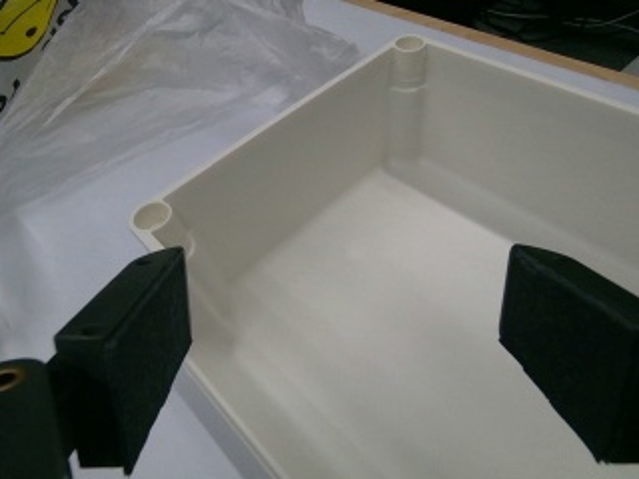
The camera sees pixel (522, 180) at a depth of 25.6 centimetres.
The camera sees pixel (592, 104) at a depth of 20.8 centimetres.
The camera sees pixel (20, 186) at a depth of 32.8 centimetres.
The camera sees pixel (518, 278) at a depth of 9.4 centimetres.
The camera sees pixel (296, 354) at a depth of 22.5 centimetres.
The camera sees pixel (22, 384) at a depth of 6.0 centimetres.
